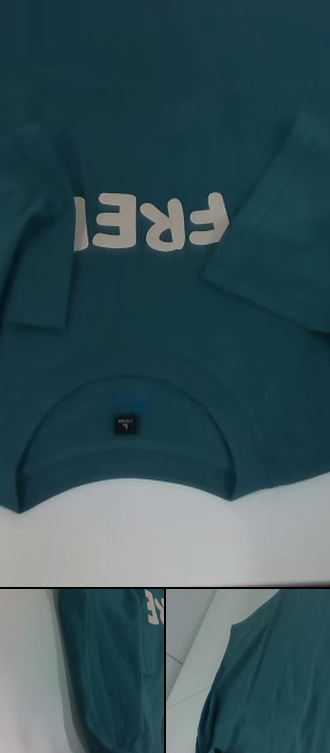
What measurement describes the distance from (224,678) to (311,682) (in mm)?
297

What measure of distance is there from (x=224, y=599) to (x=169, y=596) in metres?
0.194

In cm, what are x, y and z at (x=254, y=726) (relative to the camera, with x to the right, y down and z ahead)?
(1.1, 9.0, 56.4)

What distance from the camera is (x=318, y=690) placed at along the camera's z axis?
47.4cm

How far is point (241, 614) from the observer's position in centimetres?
93.0

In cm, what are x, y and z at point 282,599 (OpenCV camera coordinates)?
(7.0, -14.7, 72.7)

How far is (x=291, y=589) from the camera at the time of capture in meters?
0.719

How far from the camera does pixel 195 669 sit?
1012 millimetres

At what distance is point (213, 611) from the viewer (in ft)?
3.945

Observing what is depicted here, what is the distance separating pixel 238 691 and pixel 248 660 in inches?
2.98

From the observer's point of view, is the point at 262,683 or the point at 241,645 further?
the point at 241,645

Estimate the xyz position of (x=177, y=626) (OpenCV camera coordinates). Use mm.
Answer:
(-242, -154, 1192)

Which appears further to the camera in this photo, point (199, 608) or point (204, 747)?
point (199, 608)

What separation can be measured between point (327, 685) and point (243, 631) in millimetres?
395

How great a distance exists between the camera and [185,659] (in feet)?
3.865

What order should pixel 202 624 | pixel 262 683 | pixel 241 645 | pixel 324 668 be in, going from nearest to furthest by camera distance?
1. pixel 324 668
2. pixel 262 683
3. pixel 241 645
4. pixel 202 624

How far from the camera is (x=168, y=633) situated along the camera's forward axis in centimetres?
116.6

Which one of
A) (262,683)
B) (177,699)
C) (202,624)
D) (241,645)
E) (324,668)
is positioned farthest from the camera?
(202,624)

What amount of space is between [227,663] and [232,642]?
0.237ft

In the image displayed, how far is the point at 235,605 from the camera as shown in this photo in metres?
1.020

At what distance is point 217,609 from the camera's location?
1.168m

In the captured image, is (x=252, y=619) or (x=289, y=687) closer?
(x=289, y=687)

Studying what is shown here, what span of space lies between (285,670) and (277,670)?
2.4cm
